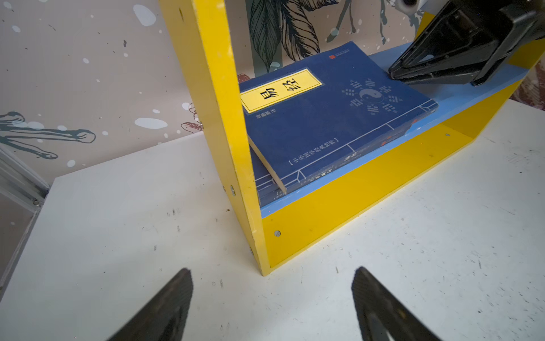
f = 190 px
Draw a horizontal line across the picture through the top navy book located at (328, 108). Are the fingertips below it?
Yes.
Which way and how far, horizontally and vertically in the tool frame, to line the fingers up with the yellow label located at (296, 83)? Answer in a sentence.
The in-plane displacement from the gripper axis to the yellow label located at (296, 83) amounts to 3.2 cm right and 6.8 cm up.
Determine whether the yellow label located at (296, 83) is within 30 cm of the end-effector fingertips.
Yes.
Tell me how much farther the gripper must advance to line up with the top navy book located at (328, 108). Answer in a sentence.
Counting only the direction the gripper points, the top navy book located at (328, 108) is ahead of the jaw tips by 14.5 cm.
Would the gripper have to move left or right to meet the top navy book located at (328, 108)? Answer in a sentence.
The top navy book located at (328, 108) is positioned to the gripper's right.
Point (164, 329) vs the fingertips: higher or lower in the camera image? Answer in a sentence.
Point (164, 329) is lower in the camera image.
